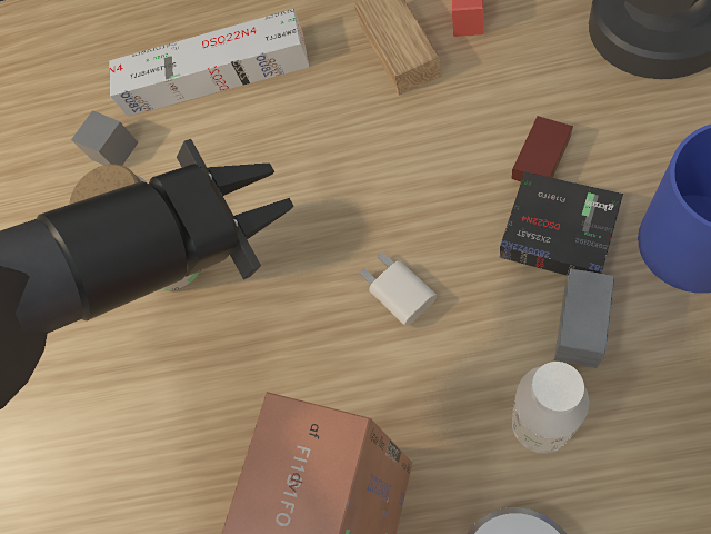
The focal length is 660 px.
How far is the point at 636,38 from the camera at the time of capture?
0.593 meters

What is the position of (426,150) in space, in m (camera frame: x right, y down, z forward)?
(0.068, -0.111, 0.629)

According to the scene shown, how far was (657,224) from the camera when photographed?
0.499 metres

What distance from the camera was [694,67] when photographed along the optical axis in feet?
1.950

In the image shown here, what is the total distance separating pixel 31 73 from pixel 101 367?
1.269 feet

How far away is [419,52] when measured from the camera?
63.5 centimetres

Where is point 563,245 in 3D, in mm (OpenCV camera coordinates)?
(172, -18, 540)

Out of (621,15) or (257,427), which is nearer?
(257,427)

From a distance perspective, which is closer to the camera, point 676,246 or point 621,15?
point 676,246

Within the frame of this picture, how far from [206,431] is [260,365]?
72mm

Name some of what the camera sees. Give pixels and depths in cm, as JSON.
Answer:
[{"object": "block", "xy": [399, 42], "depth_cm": 64.5}, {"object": "box", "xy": [560, 225], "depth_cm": 54.7}]

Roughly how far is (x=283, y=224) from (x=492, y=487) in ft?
0.983

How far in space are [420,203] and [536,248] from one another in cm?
11.9

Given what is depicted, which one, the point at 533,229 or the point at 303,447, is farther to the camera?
the point at 533,229

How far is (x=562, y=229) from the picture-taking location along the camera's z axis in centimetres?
54.5

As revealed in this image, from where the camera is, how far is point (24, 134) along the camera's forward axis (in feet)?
2.408

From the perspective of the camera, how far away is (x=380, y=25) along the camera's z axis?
0.658 m

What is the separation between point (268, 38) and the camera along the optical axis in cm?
67.1
